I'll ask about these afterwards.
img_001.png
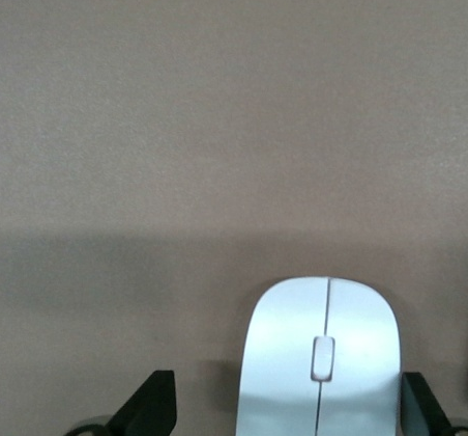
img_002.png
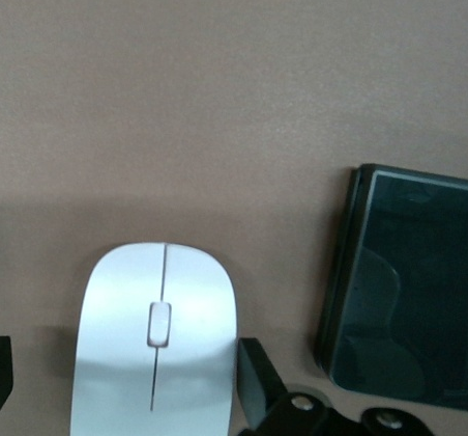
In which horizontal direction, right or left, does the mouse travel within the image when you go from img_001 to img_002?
left

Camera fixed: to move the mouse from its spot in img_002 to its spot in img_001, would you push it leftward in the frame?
no

